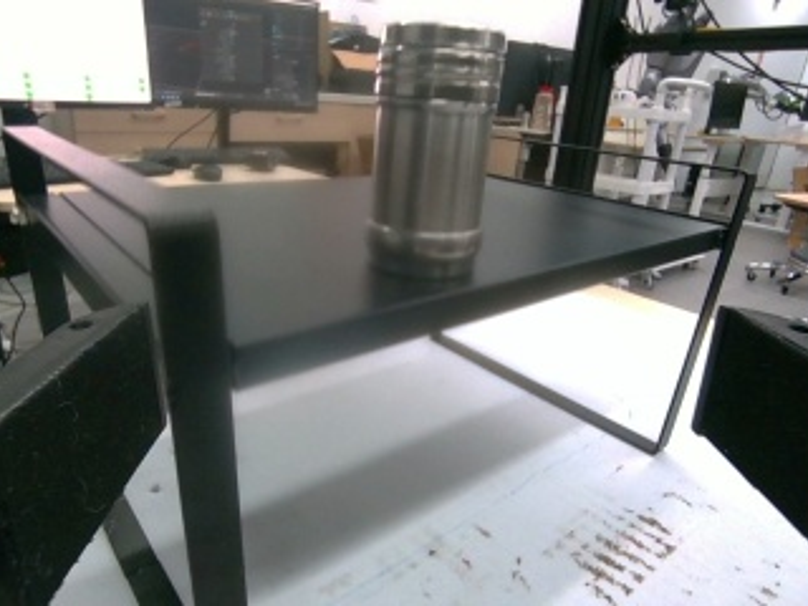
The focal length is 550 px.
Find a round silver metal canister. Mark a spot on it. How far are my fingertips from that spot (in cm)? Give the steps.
Where the fingertips would meet: pixel (418, 340), depth ≈ 11.4 cm
Round silver metal canister: pixel (440, 59), depth ≈ 16.3 cm
Forward = object depth - fingertip depth = 16.3 - 11.4 = 4.9 cm
Right of the fingertips ≈ 1.1 cm
Down from the fingertips ≈ -8.0 cm
Distance = √(forward² + right² + down²) = √(4.9² + 1.1² + (-8.0)²) = 9.4 cm
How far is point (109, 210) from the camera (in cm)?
24.6
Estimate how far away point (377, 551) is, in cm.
26.5
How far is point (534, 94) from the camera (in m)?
2.698
